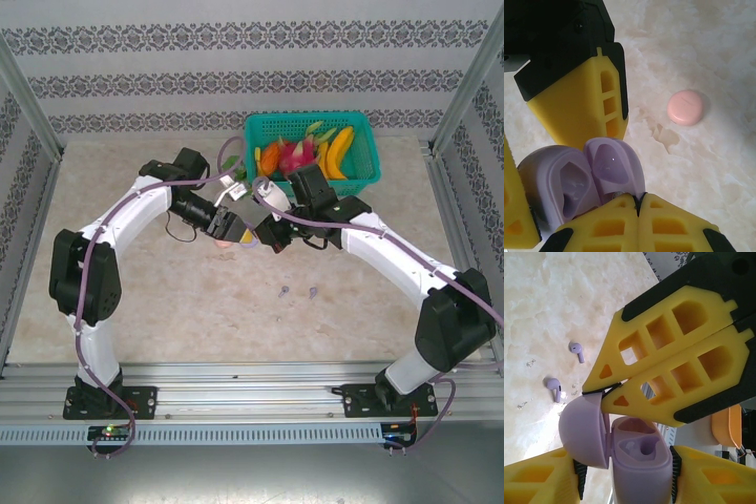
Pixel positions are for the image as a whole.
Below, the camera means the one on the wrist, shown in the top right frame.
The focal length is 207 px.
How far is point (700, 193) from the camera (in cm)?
25.4
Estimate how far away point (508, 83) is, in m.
0.394
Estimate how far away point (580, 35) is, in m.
0.087
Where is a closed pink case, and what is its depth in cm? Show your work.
Location: (685, 107)
Edge pixels: (667, 107), (704, 107)
Size in pixels = 704 - 667 = 37 px
Physical size ≈ 4.9 cm
Distance = focal length * physical size / size in pixels = 207 * 4.9 / 37 = 27.4 cm
